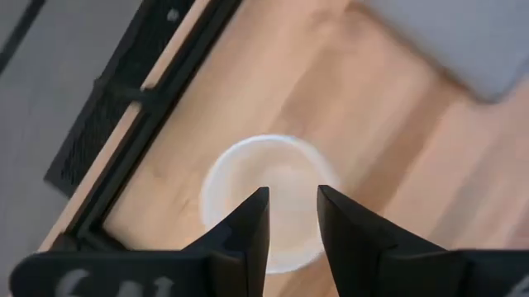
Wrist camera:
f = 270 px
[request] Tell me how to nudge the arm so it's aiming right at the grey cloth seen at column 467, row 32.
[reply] right: 16.5 centimetres, then up: 7.4 centimetres
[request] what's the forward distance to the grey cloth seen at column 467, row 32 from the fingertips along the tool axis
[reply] about 15.8 centimetres
